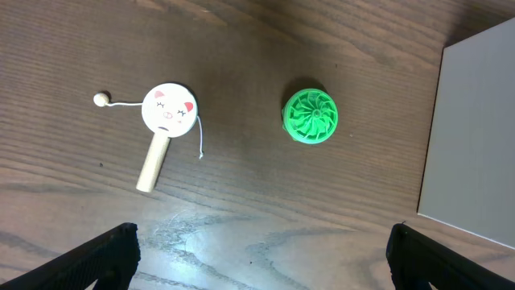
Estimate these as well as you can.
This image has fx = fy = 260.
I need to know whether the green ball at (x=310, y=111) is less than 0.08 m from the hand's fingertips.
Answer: nope
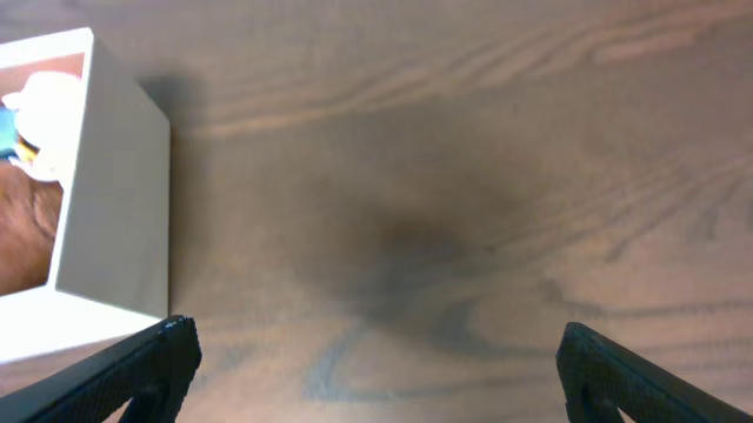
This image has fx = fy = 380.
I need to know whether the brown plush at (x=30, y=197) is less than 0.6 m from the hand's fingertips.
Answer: yep
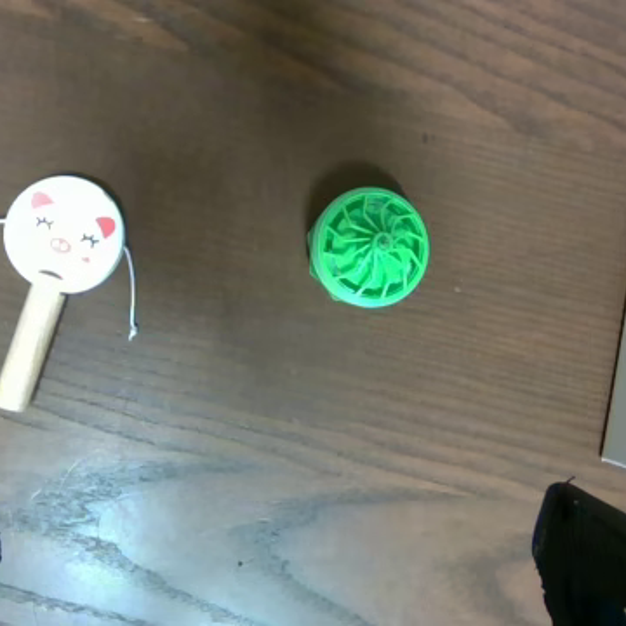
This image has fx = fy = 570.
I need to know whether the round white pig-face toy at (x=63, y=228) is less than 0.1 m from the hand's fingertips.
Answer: nope
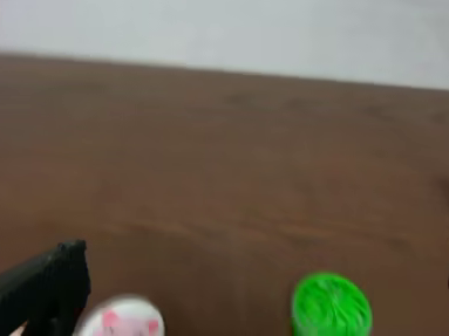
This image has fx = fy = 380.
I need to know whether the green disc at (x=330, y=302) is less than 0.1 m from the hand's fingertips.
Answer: nope
